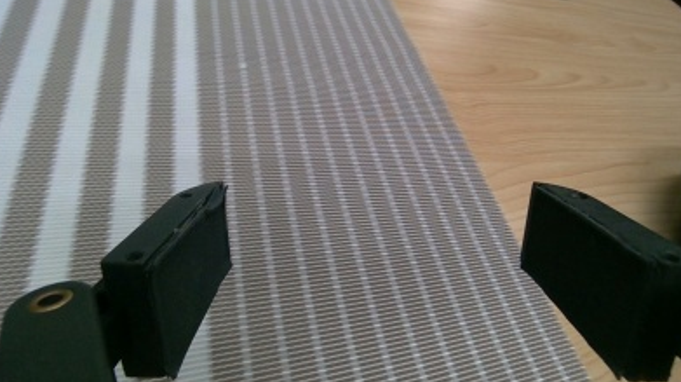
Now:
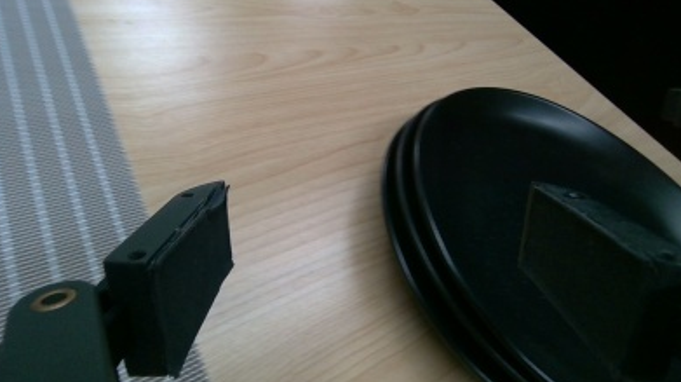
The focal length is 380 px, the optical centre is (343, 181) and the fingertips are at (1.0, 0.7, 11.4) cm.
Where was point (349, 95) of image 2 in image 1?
[611, 118]
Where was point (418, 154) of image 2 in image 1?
out of view
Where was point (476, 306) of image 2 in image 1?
out of view
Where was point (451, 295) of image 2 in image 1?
out of view
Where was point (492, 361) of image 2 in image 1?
out of view
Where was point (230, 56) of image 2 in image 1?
[511, 68]
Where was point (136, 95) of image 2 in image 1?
[455, 88]
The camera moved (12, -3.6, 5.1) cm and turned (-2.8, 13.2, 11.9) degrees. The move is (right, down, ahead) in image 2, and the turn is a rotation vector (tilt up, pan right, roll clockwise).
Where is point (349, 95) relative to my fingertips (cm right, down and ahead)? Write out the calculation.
In image 1: (611, 118)
Lens distortion: small
With the camera's turn undone = (611, 118) rotated by (2.8, -13.2, -11.9) degrees = (481, 67)
Shift in x = 481 - 349 = 132 px
Pixels from centre = 481 - 343 = 138 px
Depth = (focal length * move right - pixels from centre * move ahead) / shift = (380 * 12 - 138 * 5.1) / 132 = (4560 - 703.8) / 132 = 3856.2 / 132 = 29.2 cm
Right of the camera = (x - centre x) * depth / focal length = (349 - 343) * 29.2 / 380 = 0.5 cm
Down from the camera = (y - centre y) * depth / focal length = (95 - 181) * 29.2 / 380 = -6.6 cm
From the fingertips = (right, down, depth) - fingertips = (0.5, -6.6, 29.2) - (1.0, 0.7, 11.4) = (-0.5, -7.3, 17.8) cm
Between the fingers? no
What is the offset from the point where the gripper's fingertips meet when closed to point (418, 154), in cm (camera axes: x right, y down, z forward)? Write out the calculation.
In image 1: out of view, so can't triangulate
Estimated depth ~ 19.0 cm
Right of the camera = (x - centre x) * depth / focal length = (418 - 343) * 19.0 / 380 = 3.8 cm
Down from the camera = (y - centre y) * depth / focal length = (154 - 181) * 19.0 / 380 = -1.4 cm
From the fingertips = (right, down, depth) - fingertips = (3.8, -1.4, 19.0) - (1.0, 0.7, 11.4) = (2.8, -2.1, 7.6) cm
Between the fingers? no
